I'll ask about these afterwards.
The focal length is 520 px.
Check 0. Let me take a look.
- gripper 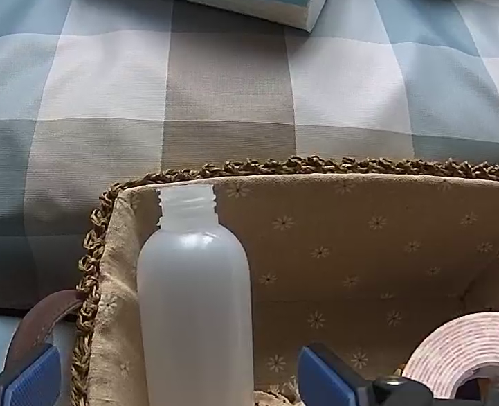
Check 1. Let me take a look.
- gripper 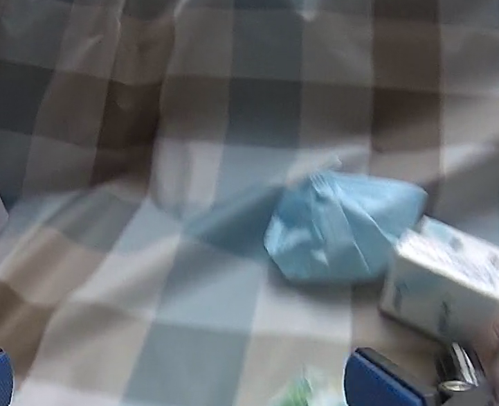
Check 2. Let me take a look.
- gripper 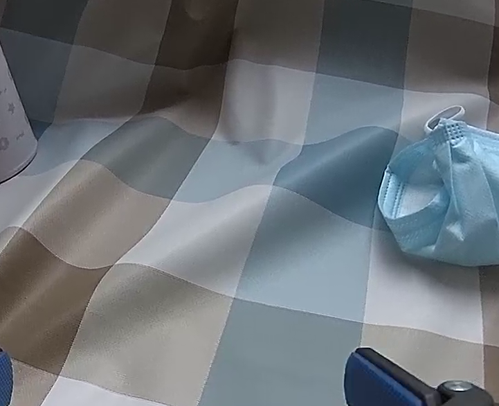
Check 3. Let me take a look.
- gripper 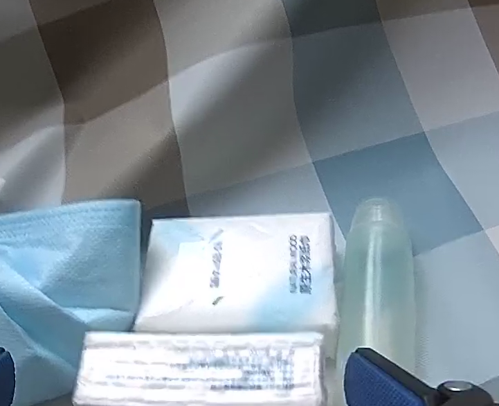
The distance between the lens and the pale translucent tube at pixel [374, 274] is 7.3 in.
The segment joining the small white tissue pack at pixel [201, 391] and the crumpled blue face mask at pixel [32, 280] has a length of 3.0 in.
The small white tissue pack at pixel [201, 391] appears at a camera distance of 5.3 in.
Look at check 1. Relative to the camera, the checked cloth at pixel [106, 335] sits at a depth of 11.7 in.
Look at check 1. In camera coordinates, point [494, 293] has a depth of 10.4 in.
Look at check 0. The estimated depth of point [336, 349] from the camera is 10.5 in.
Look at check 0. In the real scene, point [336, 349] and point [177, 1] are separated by 8.4 in, point to point.
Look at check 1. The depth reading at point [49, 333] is 11.6 in.
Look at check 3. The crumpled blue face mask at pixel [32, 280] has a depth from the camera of 6.7 in.
